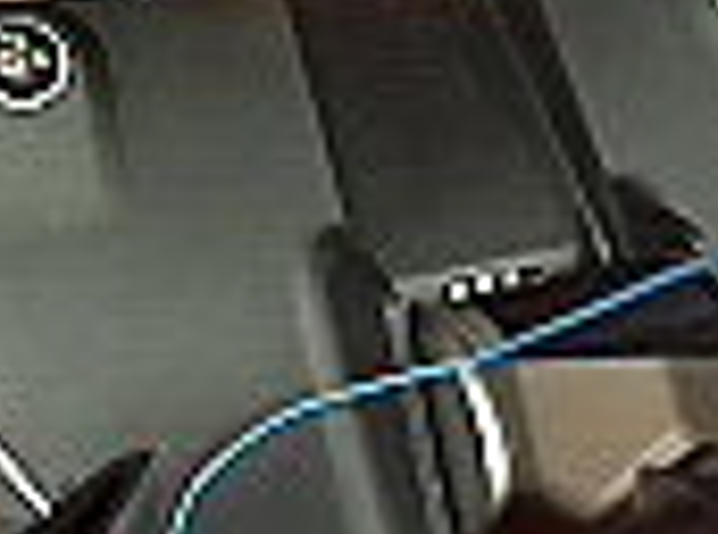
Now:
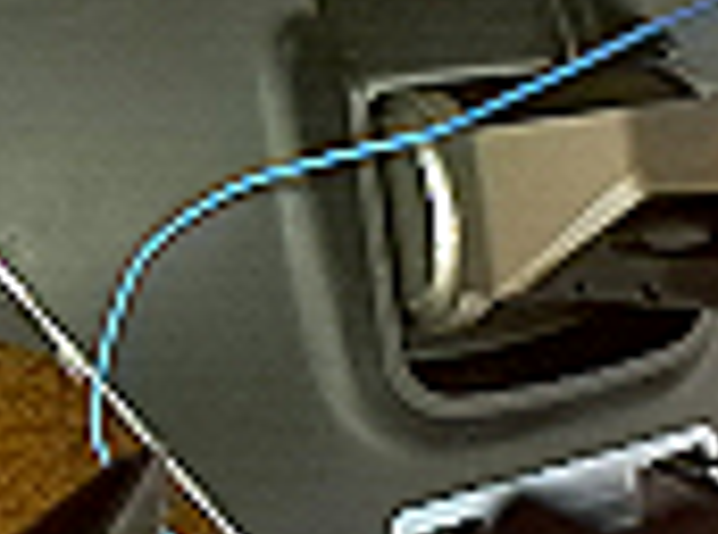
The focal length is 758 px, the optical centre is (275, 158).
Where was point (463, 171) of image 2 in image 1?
[506, 397]
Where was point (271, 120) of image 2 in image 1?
[310, 332]
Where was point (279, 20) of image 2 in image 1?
[312, 234]
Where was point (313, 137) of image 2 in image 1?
[354, 350]
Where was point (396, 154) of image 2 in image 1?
[441, 379]
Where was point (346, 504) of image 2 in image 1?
out of view
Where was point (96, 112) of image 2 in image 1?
[140, 339]
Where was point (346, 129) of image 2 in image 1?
[385, 344]
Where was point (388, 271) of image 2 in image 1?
[439, 492]
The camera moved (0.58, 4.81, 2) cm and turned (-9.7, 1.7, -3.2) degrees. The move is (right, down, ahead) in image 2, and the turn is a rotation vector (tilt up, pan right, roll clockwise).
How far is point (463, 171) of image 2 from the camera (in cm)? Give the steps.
In image 1: (506, 397)
Lens distortion: small
With the camera's turn undone = (506, 397) rotated by (9.7, -1.7, 3.2) degrees = (464, 272)
Disparity in y = 272 - 171 = 101 px
Pixels from centre = 272 - 158 = 114 px
Depth = (focal length · move down - pixels from centre · move ahead) / disparity = (758 · 4.81 - 114 · 2) / 101 = (3645.98 - 228) / 101 = 3417.98 / 101 = 33.8 cm
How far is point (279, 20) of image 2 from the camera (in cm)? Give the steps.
In image 1: (312, 234)
Lens distortion: small
With the camera's turn undone = (312, 234) rotated by (9.7, -1.7, 3.2) degrees = (289, 107)
Disparity in y = 107 - 20 = 87 px
Pixels from centre = 107 - 158 = -51 px
Depth = (focal length · move down - pixels from centre · move ahead) / disparity = (758 · 4.81 - (-51) · 2) / 87 = (3645.98 - (-102)) / 87 = 3747.98 / 87 = 43.1 cm
